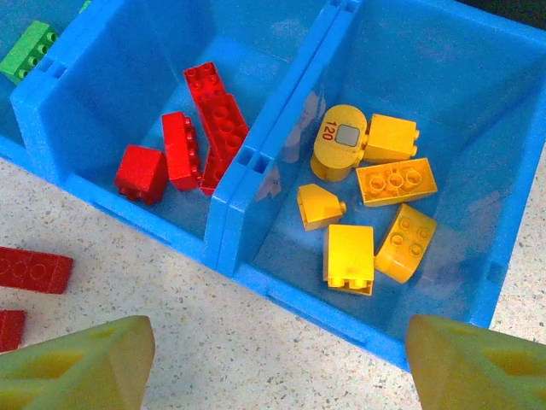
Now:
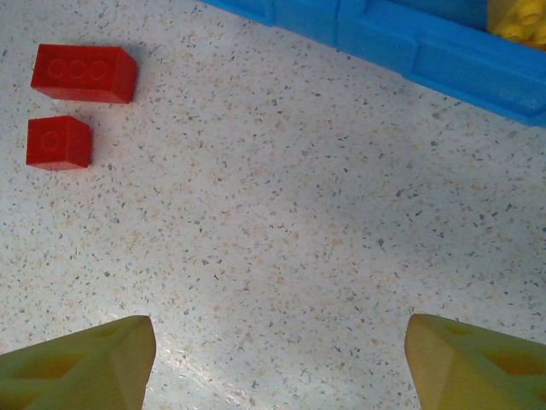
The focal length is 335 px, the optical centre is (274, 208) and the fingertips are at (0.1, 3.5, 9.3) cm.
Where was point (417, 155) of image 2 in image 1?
[284, 349]
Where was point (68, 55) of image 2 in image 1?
[14, 256]
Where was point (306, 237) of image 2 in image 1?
out of view
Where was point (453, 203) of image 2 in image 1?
[308, 389]
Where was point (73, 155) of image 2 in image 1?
[5, 337]
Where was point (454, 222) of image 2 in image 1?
[308, 405]
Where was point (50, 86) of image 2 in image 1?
out of view
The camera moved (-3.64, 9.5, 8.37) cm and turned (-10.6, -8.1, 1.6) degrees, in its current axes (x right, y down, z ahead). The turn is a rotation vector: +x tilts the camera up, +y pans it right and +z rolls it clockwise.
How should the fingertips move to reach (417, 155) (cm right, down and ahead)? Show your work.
Match in image 1: (284, 349)
Lens distortion: small
Corrected for the turn = (284, 349) rotated by (10.6, 8.1, -1.6) degrees = (333, 281)
Parallax in y = 281 - 155 = 126 px
Pixels from centre = 281 - 208 = 73 px
Depth = (focal length × move down - pixels from centre × move ahead) / parallax = (335 × 9.5 - 73 × 8.37) / 126 = (3182.5 - 611.01) / 126 = 2571.49 / 126 = 20.4 cm
Right of the camera = (x - centre x) × depth / focal length = (417 - 274) × 20.4 / 335 = 8.7 cm
Down from the camera = (y - centre y) × depth / focal length = (155 - 208) × 20.4 / 335 = -3.2 cm
Offset = (right, down, depth) - fingertips = (8.7, -3.2, 20.4) - (0.1, 3.5, 9.3) = (8.6, -6.7, 11.1) cm
Between the fingers? no
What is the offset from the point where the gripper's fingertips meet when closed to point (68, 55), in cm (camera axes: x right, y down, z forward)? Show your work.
Match in image 1: (14, 256)
Lens distortion: small
Corrected for the turn = (14, 256) rotated by (10.6, 8.1, -1.6) degrees = (85, 198)
Parallax in y = 198 - 55 = 143 px
Pixels from centre = 198 - 208 = -10 px
Depth = (focal length × move down - pixels from centre × move ahead) / parallax = (335 × 9.5 - (-10) × 8.37) / 143 = (3182.5 - (-83.7)) / 143 = 3266.2 / 143 = 22.8 cm
Right of the camera ≈ -14.2 cm
Down from the camera ≈ -10.5 cm
Offset = (right, down, depth) - fingertips = (-14.2, -10.5, 22.8) - (0.1, 3.5, 9.3) = (-14.3, -14.0, 13.5) cm
Between the fingers? no
